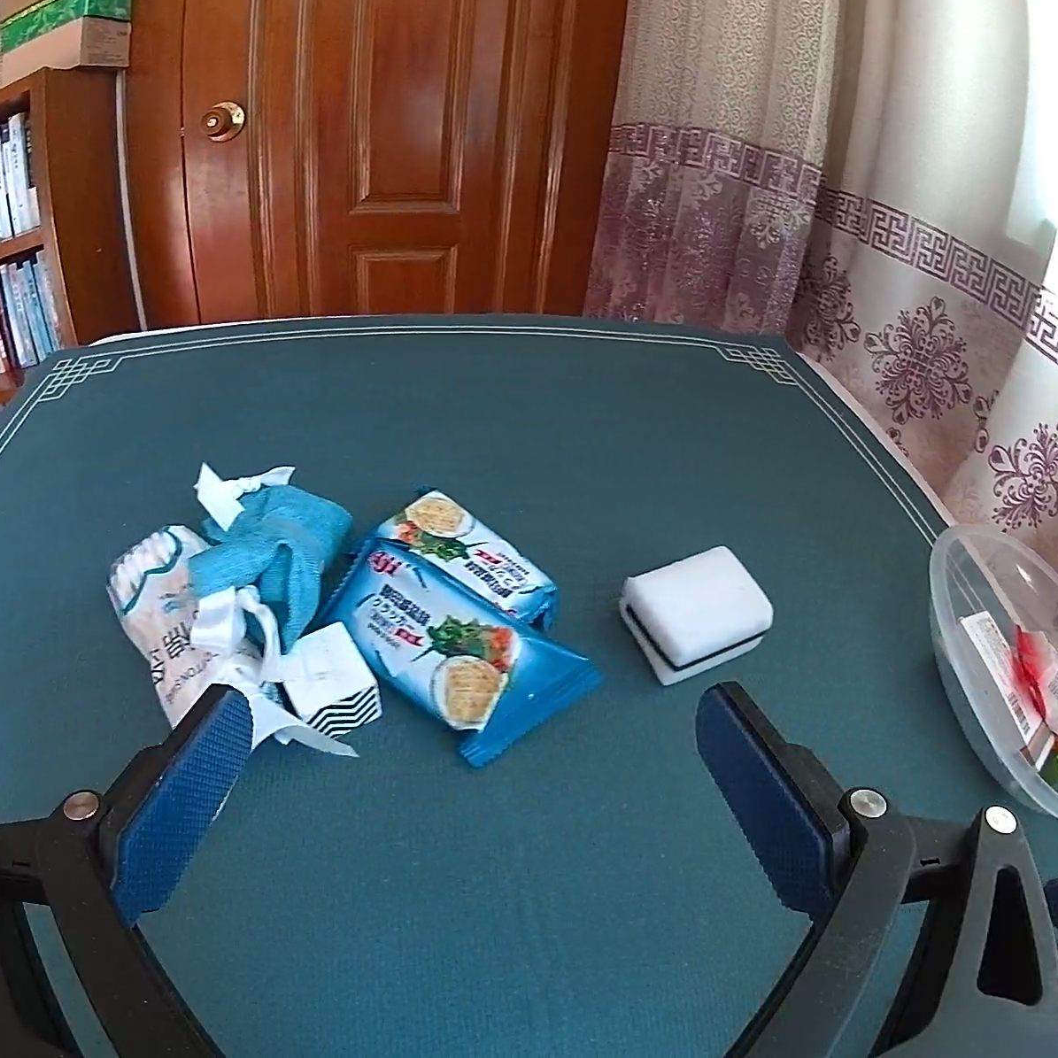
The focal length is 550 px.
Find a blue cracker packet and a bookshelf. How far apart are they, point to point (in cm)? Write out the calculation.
Blue cracker packet: pixel (466, 660), depth ≈ 19.3 cm
Bookshelf: pixel (77, 240), depth ≈ 58.2 cm
Offset in the image plane ≈ 78.9 cm
Depth offset = 58.2 - 19.3 = 38.9 cm
Distance = sqrt(offset in the image plane^2 + depth offset^2) = sqrt(78.9^2 + 38.9^2) = 88.0 cm
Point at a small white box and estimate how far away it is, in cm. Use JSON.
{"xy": [697, 612], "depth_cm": 21.5}
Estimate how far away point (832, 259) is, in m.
0.477
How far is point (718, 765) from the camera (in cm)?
9.4
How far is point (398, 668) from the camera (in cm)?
20.2
